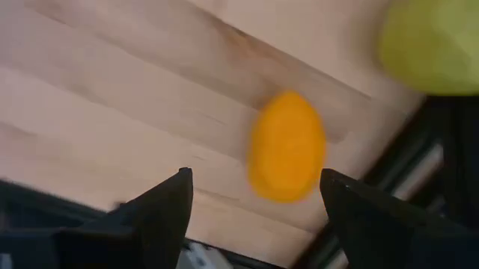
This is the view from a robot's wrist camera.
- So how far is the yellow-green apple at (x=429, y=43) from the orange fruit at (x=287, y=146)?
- 8.8cm
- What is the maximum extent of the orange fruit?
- 7.5cm
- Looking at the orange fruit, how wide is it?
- 5.1cm
